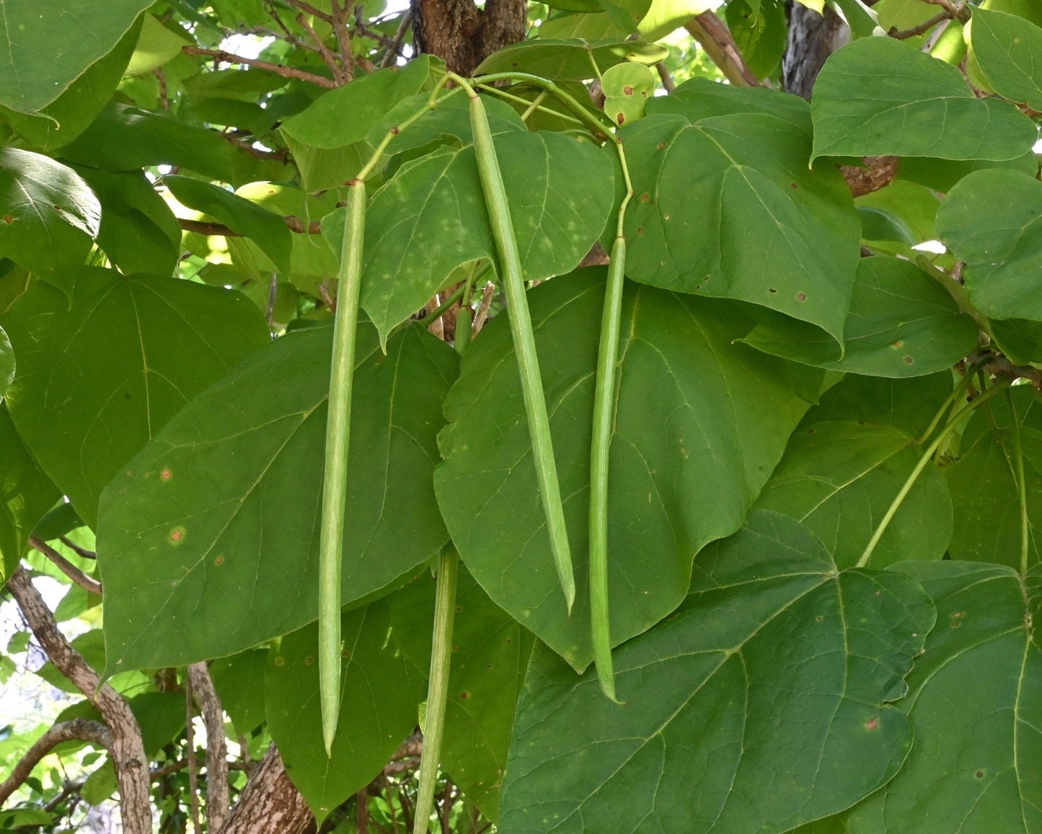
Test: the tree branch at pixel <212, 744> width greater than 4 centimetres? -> No.
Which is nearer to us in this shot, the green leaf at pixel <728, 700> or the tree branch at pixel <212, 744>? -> The green leaf.
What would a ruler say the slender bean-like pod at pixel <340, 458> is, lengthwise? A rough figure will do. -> 28 centimetres.
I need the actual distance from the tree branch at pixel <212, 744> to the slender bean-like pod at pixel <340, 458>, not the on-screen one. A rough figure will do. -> 78 centimetres.
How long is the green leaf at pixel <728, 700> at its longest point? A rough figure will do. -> 25 centimetres.
